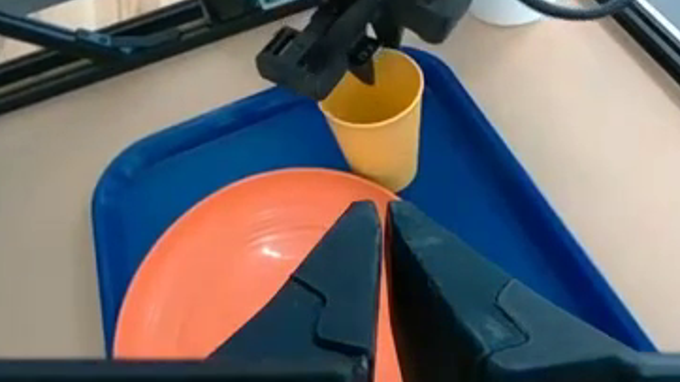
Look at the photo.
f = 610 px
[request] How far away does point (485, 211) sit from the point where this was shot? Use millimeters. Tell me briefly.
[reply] 513mm, roughly.
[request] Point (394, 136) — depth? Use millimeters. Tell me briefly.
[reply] The camera is 466mm from point (394, 136).
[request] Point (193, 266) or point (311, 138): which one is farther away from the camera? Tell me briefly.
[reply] The more distant is point (311, 138).
